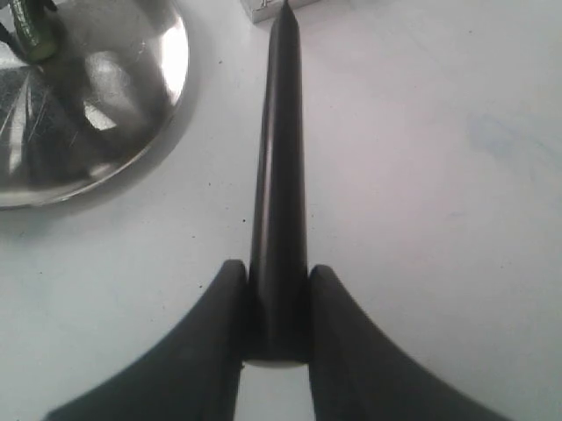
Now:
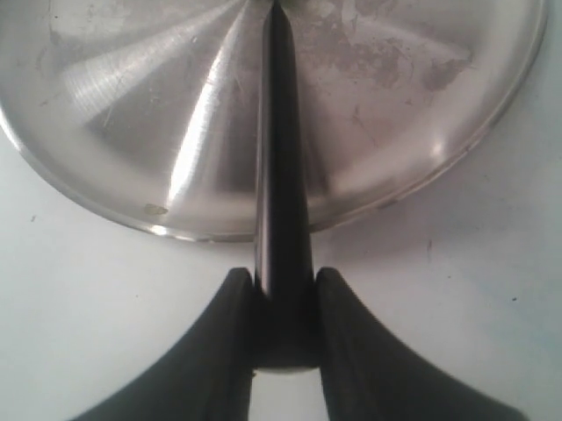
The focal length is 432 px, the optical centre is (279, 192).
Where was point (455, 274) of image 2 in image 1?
[35, 269]
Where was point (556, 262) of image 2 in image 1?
[81, 280]
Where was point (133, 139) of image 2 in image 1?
out of view
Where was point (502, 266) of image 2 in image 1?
[58, 273]
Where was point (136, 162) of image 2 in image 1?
out of view
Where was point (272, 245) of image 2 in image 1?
moved
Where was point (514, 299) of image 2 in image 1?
[53, 289]
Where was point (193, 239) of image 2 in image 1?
out of view
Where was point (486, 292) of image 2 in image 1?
[42, 282]
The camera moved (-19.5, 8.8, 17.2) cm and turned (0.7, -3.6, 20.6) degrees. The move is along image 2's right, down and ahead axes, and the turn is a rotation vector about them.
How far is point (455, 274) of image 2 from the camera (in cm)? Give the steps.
Match in image 1: (35, 269)
Lens distortion: small
Without the rotation = (35, 269) rotated by (-0.7, 3.6, -20.6) degrees = (110, 346)
Disparity in x = 110 - 455 = -345 px
Pixels from centre = 110 - 279 = -169 px
Depth = (focal length * move right - pixels from centre * move ahead) / disparity = (432 * (-19.5) - (-169) * 17.2) / (-345) = (-8424 - (-2906.8)) / (-345) = -5517.2 / (-345) = 16.0 cm
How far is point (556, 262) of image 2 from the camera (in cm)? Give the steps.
Match in image 1: (81, 280)
Lens distortion: small
Without the rotation = (81, 280) rotated by (-0.7, 3.6, -20.6) degrees = (155, 341)
Disparity in x = 155 - 556 = -401 px
Pixels from centre = 155 - 279 = -124 px
Depth = (focal length * move right - pixels from centre * move ahead) / disparity = (432 * (-19.5) - (-124) * 17.2) / (-401) = (-8424 - (-2132.8)) / (-401) = -6291.2 / (-401) = 15.7 cm
